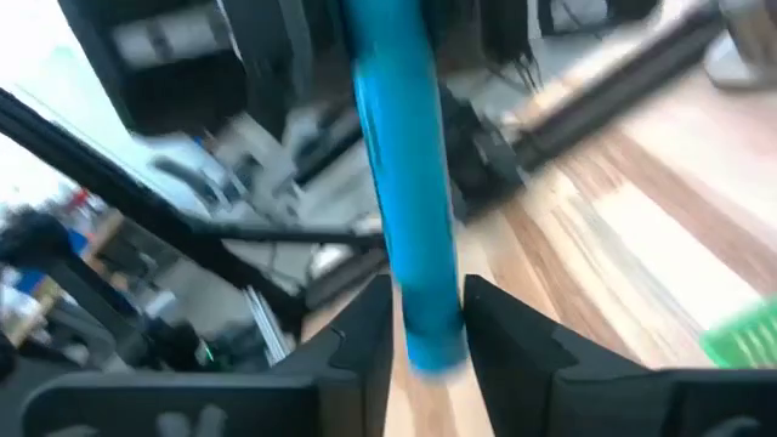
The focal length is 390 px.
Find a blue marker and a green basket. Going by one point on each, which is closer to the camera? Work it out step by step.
Blue marker: at (395, 79), depth ≈ 8.1 cm
Green basket: at (741, 345), depth ≈ 23.3 cm
Depths: 8.1 < 23.3
Answer: blue marker
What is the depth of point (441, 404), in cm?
38.8
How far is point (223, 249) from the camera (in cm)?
55.4
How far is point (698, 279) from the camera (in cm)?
31.1
